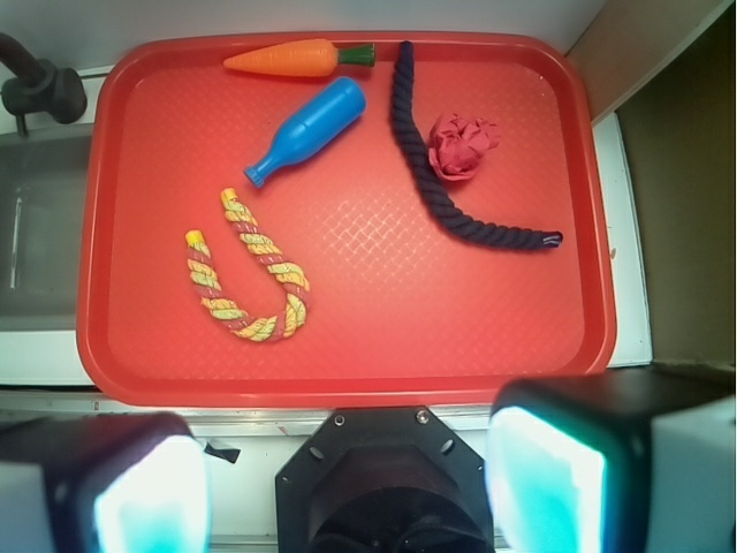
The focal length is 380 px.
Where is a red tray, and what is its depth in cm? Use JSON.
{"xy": [127, 345], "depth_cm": 28.7}
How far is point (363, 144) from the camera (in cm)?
30.9
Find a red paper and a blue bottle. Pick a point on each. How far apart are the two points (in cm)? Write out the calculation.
Red paper: at (461, 145), depth ≈ 26.9 cm
Blue bottle: at (308, 128), depth ≈ 28.6 cm
Gap across the image ≈ 11.3 cm
Depth gap = 28.6 - 26.9 = 1.7 cm
Total distance = sqrt(gap across the image^2 + depth gap^2) = sqrt(11.3^2 + 1.7^2) = 11.4 cm
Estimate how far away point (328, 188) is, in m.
0.304
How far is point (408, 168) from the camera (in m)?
0.307
